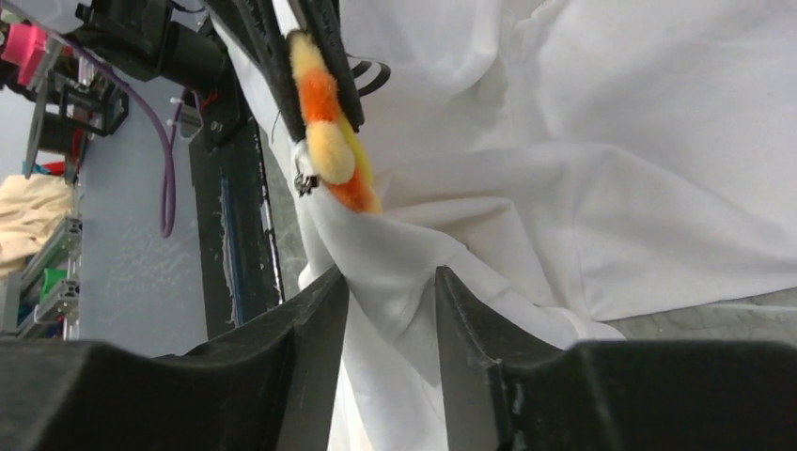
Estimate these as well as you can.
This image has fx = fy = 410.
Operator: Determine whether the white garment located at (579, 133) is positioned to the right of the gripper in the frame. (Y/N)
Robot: Y
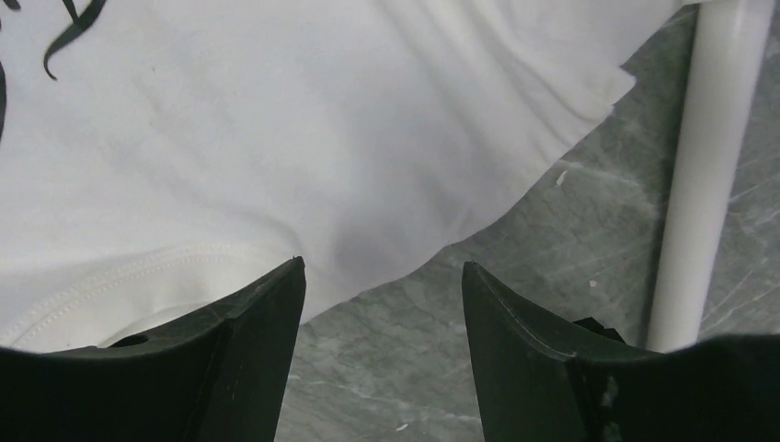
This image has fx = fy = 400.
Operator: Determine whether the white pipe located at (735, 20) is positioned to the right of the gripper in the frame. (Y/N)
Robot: Y
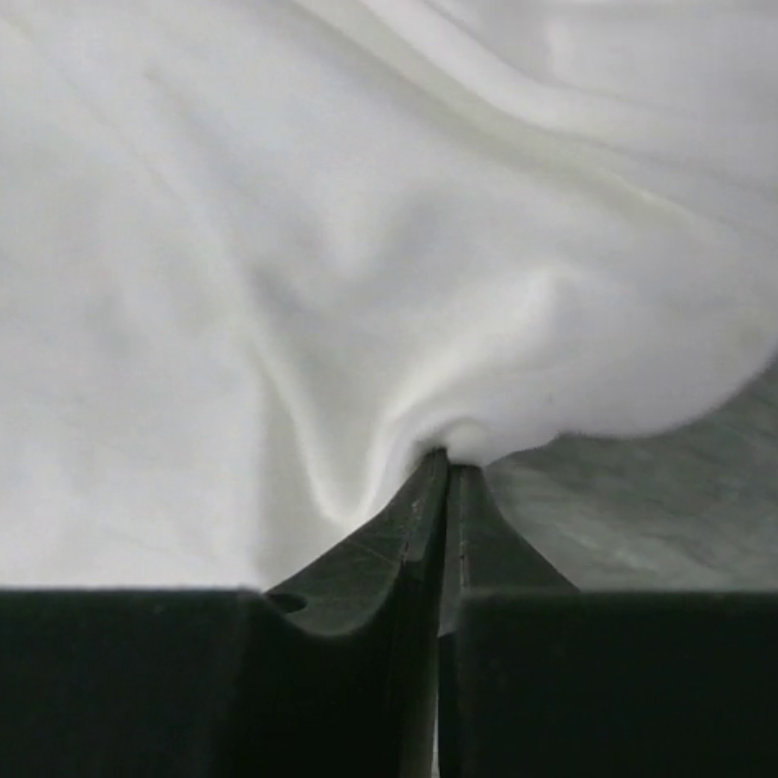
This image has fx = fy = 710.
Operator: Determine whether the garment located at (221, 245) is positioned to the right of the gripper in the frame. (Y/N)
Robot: N
